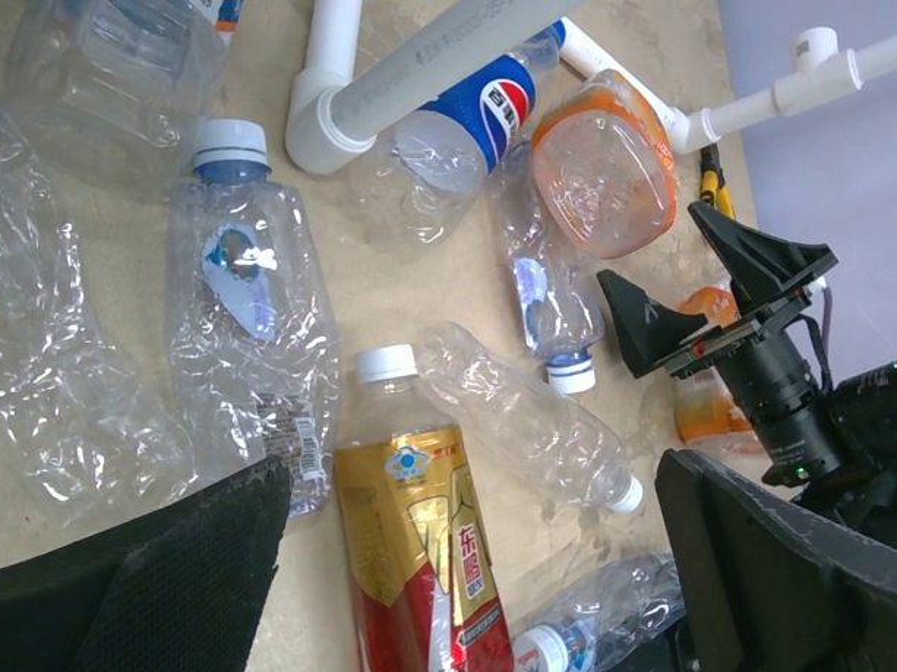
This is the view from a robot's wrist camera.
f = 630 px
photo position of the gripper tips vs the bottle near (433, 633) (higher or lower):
higher
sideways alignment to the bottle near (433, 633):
31 millimeters to the left
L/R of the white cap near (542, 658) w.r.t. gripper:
right
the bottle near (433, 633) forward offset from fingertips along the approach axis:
17 millimeters
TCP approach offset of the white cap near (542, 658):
33 millimeters
